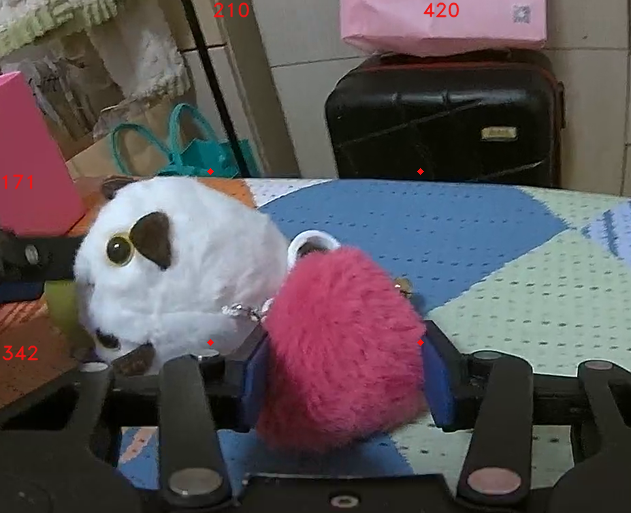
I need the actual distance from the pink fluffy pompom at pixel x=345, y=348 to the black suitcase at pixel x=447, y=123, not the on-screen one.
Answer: 0.626m
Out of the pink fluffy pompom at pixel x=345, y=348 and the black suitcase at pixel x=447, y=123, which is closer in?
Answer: The pink fluffy pompom
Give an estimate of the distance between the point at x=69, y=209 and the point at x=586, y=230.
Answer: 0.314m
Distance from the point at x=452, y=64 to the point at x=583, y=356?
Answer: 0.659m
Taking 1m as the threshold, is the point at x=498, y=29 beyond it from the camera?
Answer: Nope
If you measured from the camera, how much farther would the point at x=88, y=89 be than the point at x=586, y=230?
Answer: 1.125m
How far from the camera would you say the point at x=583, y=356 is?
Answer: 0.160m
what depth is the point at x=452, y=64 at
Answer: 0.719m
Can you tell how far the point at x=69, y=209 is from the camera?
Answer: 0.320m
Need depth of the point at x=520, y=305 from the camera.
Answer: 0.187m
